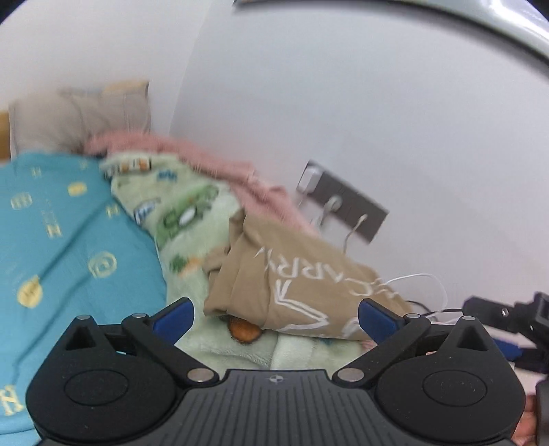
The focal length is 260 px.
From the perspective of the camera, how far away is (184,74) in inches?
43.47

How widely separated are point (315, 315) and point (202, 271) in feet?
0.622

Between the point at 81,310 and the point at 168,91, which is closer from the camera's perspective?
the point at 81,310

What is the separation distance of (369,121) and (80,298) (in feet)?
2.397

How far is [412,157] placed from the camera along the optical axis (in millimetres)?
481

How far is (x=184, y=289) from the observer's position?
0.372m

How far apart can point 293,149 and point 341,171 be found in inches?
6.92

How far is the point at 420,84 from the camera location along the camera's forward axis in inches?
16.71

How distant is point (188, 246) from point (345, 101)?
1.656 ft

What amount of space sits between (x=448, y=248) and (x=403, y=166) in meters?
0.201

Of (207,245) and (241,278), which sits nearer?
(241,278)

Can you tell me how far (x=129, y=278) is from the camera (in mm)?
472

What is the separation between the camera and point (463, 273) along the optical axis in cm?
42.9

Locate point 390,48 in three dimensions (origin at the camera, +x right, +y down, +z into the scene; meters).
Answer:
(0.273, -0.459, 0.444)

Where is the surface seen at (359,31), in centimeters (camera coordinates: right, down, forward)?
(21.5, -54.8, 48.3)

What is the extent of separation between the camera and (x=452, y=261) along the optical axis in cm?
44.6

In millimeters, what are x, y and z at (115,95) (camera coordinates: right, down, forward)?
(-730, -650, 848)

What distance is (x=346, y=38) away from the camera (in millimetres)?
514

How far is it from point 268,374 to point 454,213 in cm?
52.9

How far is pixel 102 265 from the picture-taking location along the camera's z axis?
0.468 metres

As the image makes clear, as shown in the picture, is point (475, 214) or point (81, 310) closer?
point (81, 310)

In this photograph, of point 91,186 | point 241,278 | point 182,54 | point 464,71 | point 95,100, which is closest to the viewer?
point 241,278

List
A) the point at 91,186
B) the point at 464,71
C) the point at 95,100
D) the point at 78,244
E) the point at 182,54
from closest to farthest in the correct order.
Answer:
the point at 464,71 → the point at 78,244 → the point at 91,186 → the point at 95,100 → the point at 182,54
